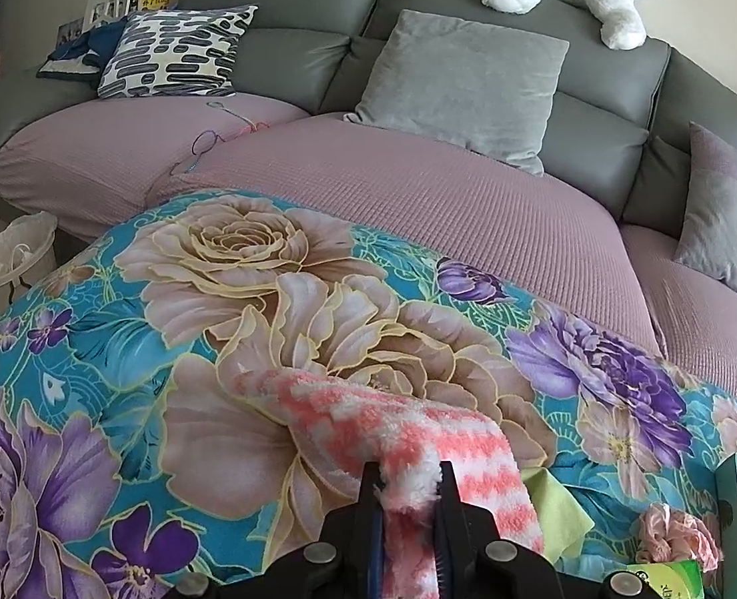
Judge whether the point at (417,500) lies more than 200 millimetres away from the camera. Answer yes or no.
no
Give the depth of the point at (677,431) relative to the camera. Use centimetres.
28.1 centimetres
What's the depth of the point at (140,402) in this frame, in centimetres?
22.7 centimetres
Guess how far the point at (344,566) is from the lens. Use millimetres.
68 millimetres
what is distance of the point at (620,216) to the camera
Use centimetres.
84.4 centimetres
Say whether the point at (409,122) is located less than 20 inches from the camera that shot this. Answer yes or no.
no
